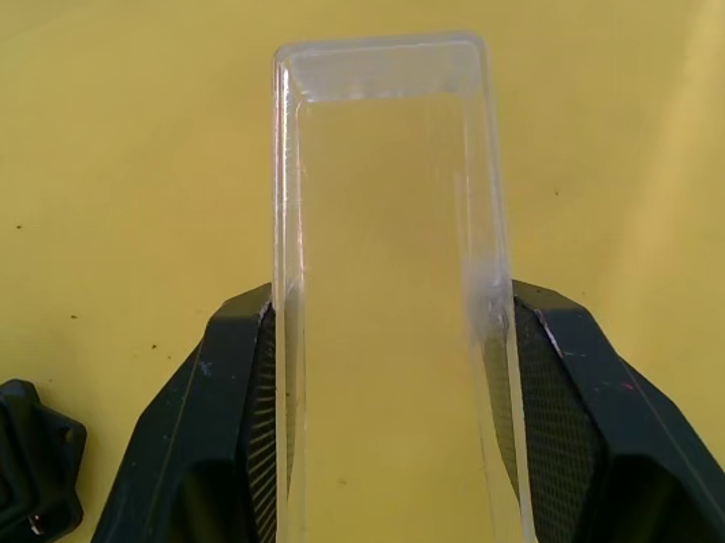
pixel (175,397) range from camera (cm) ... 7
pixel (58,489)/pixel (530,341) closer to camera ... pixel (530,341)
true distance pixel (564,381) to pixel (175,397) (cm) ... 5
